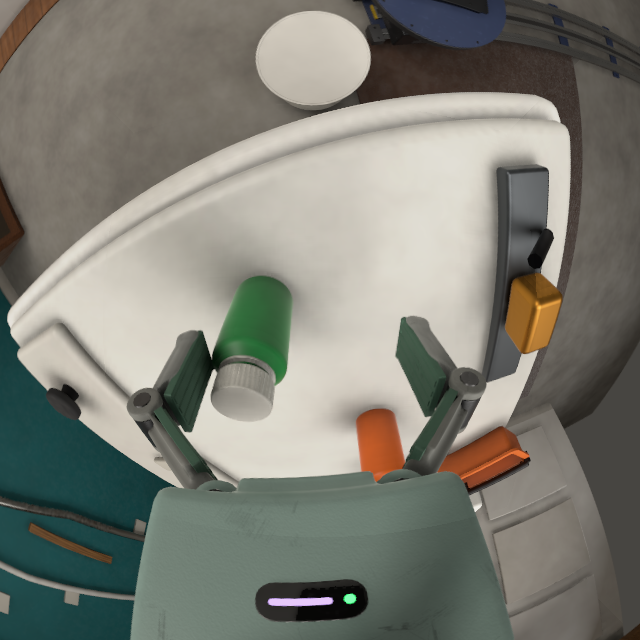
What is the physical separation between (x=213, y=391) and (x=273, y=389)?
0.092ft

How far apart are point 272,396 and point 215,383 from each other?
0.03 metres

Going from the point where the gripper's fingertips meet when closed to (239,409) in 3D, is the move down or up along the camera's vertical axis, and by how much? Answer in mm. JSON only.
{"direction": "down", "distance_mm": 30}

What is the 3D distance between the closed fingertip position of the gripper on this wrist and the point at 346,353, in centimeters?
9.1

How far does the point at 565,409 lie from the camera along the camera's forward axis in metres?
2.24

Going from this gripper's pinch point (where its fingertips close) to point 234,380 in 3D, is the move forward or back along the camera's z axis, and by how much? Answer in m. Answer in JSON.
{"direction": "back", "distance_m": 0.024}

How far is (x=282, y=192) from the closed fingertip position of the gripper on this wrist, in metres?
0.08

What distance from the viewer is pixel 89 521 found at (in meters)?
1.09

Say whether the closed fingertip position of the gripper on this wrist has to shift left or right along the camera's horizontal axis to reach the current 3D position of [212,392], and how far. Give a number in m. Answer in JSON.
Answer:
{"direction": "left", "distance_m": 0.039}

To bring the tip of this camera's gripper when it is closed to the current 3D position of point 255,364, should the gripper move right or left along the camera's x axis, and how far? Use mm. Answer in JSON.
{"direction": "left", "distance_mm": 21}

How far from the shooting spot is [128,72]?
55.3cm

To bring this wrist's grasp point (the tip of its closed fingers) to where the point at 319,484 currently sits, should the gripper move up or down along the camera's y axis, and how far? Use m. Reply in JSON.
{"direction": "down", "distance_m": 0.026}

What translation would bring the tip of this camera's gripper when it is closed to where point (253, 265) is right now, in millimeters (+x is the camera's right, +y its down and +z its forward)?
(-34, -46, 34)

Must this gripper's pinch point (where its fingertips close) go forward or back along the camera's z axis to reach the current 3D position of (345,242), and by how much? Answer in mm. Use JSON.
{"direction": "forward", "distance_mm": 26}

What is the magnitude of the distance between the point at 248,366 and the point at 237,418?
2.9cm

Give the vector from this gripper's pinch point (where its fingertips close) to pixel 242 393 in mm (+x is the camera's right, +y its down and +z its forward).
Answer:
(-24, 20, -24)

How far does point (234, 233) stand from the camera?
156 mm

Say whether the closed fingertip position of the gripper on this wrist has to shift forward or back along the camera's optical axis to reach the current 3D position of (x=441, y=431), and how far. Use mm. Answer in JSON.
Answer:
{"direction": "back", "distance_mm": 61}

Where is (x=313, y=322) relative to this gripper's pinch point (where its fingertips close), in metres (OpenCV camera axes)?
(0.004, -0.010, 0.064)

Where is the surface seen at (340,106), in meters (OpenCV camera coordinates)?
(0.069, -0.723, 0.740)
